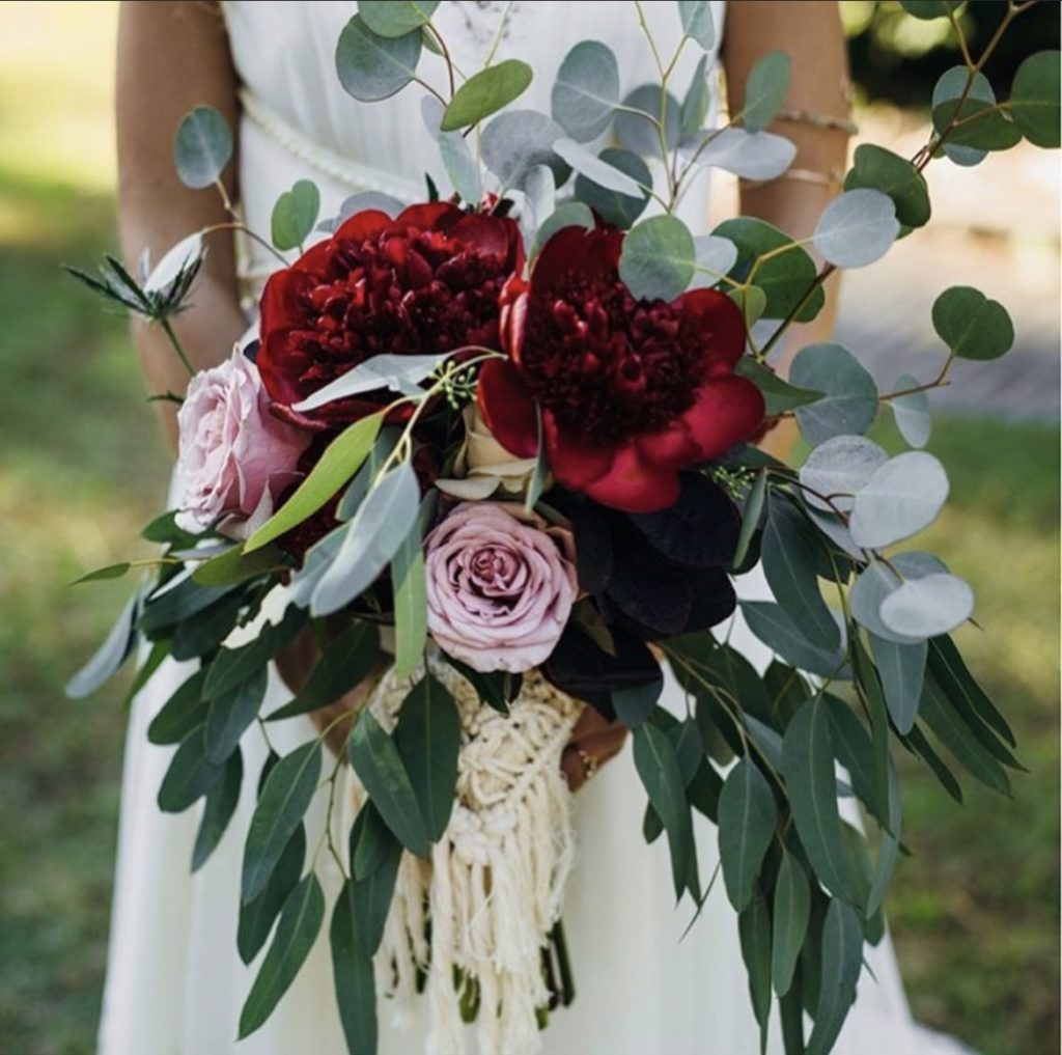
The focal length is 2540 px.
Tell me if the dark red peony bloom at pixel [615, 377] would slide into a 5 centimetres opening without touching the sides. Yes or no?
No
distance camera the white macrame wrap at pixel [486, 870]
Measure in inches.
About 48.7 inches
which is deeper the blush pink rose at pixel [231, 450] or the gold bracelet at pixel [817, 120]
The gold bracelet
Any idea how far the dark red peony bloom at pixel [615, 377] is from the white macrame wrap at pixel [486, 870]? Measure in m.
About 0.319 metres
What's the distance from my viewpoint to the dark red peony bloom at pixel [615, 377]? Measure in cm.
About 102.1 centimetres
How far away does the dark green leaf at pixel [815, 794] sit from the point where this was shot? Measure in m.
About 1.129 metres
